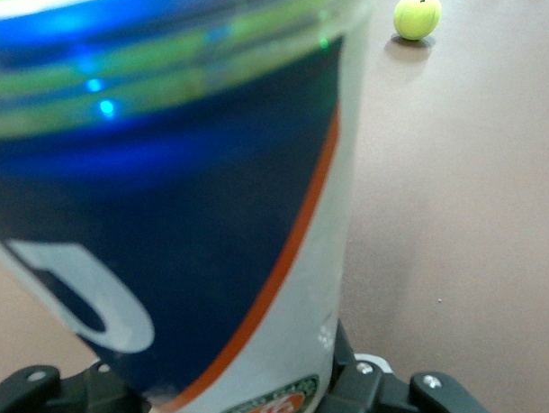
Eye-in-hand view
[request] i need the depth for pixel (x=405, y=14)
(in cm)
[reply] ~52.1 cm.
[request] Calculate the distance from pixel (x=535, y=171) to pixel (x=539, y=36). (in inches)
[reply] ~14.5 in.
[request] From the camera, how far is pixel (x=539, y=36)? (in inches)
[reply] ~21.9 in.
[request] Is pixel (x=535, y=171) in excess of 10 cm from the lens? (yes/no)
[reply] Yes.
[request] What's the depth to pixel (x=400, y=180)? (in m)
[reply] ~0.322 m.
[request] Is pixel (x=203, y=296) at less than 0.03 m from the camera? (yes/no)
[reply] No.
